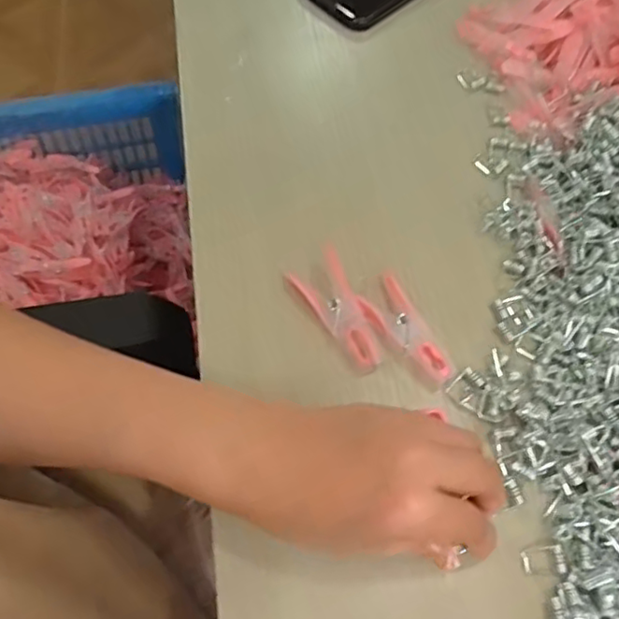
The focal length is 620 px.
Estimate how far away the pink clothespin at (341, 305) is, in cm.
36.5
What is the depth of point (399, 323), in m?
0.364
